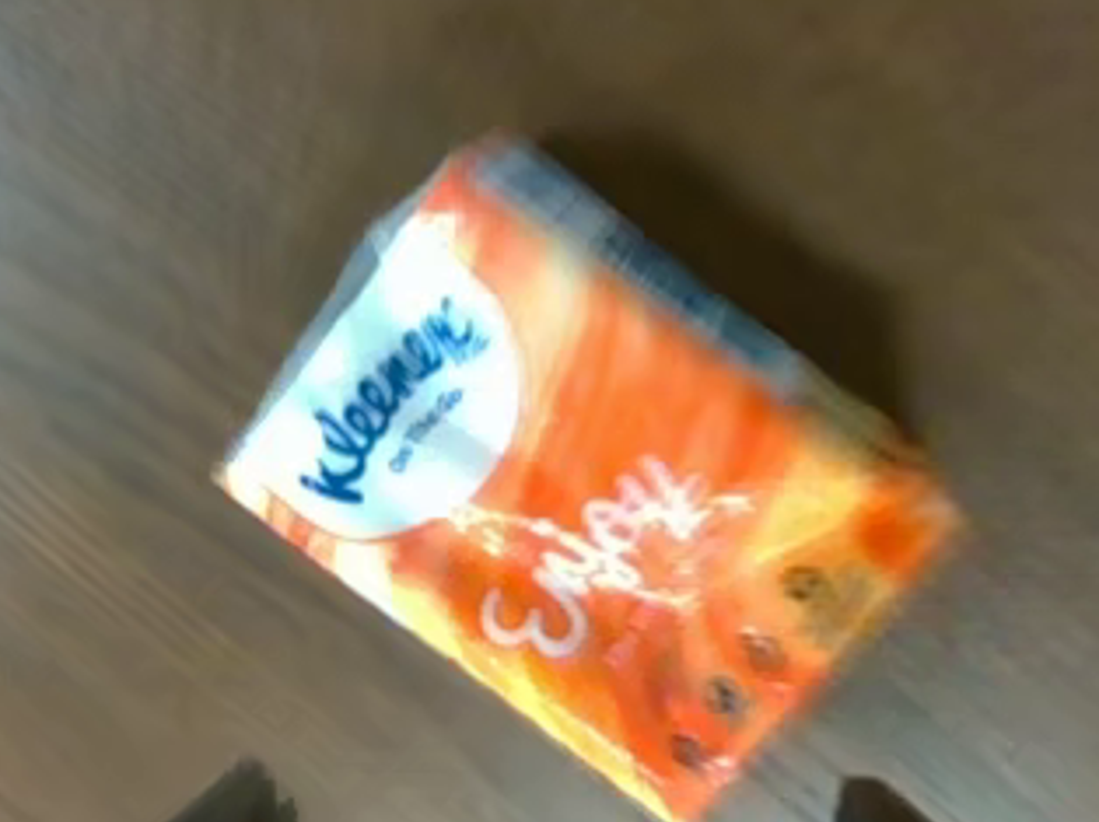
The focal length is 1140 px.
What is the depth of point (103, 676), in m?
0.179
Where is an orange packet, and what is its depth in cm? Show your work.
Position in the image: (547, 452)
Endpoints: (337, 287), (831, 671)
Size in pixels = √((831 − 337)² + (671 − 287)²) = 626 px
Real size ≈ 7.3 cm
Distance from the camera = focal length × real size / size in pixels = 1140 × 7.3 / 626 = 13.3 cm
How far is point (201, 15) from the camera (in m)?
0.152
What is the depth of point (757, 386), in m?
0.130
